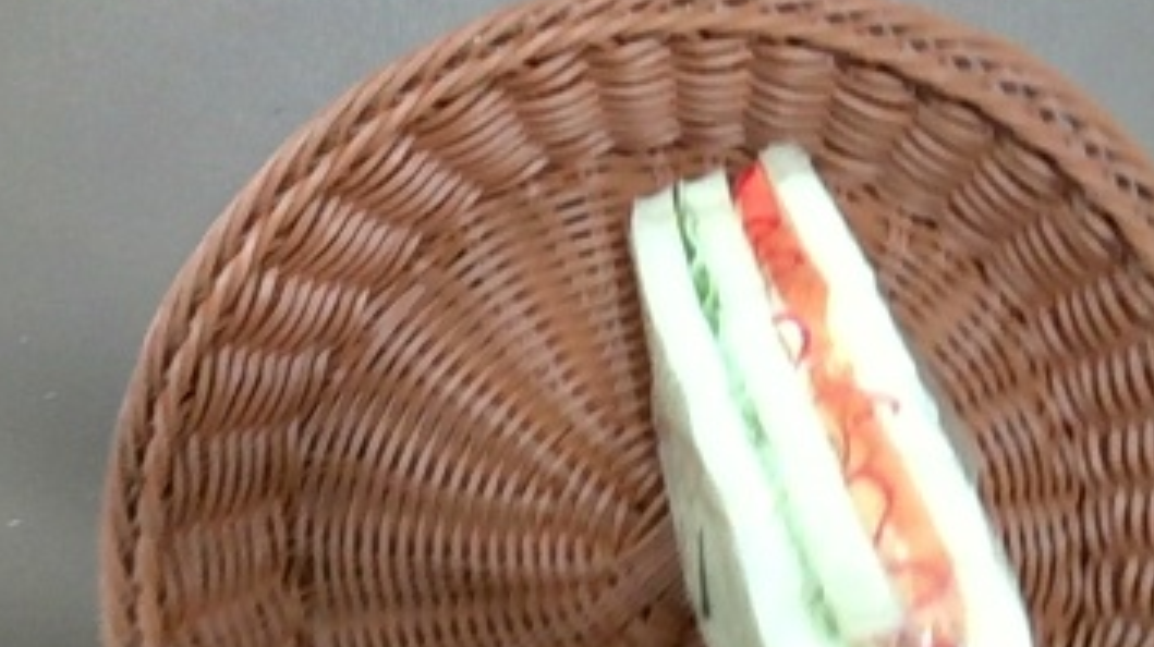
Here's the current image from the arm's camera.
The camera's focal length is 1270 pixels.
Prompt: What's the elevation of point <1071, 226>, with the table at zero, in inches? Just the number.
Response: 1.8

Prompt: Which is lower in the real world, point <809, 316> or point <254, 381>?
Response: point <254, 381>

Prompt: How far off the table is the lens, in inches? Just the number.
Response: 14.0

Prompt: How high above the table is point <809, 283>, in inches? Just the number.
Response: 2.7

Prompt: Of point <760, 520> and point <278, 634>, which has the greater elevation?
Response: point <760, 520>

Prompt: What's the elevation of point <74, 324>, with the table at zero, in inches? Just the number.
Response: 0.0

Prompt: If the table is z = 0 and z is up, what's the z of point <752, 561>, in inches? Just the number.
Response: 4.4

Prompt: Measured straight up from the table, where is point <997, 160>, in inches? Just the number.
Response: 1.7

